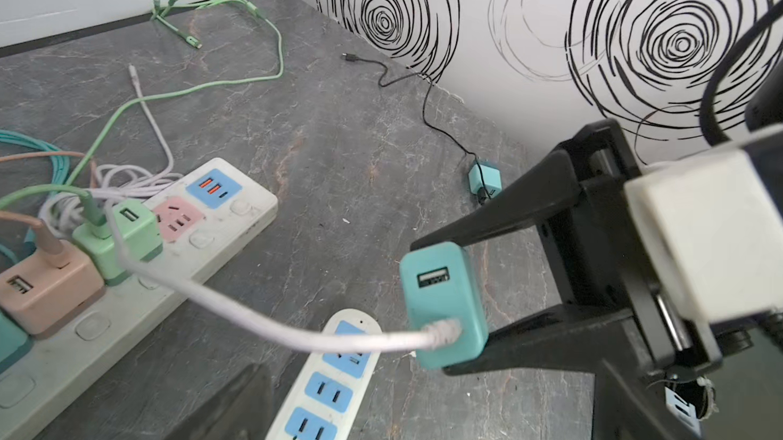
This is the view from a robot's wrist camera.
Which side of the photo, bottom or top, should a crop start from so that the short power strip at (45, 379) disappears before the plug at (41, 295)?
=> bottom
With x increasing toward the image's left edge, which of the teal charger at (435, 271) or the short power strip has the smaller x?
=> the teal charger
From the camera's viewpoint, on which side of the short power strip is the teal charger located: left or right?
=> right
From the camera's point of view, which way should the gripper move to reach the plug, left or right?
=> left
If the photo is rotated 90 degrees clockwise, which ends up farther left: the short power strip or the teal charger?
=> the short power strip
Which half of the picture would contain the plug, left or right, after a flip that keeps the left and right edges where they are?
=> left
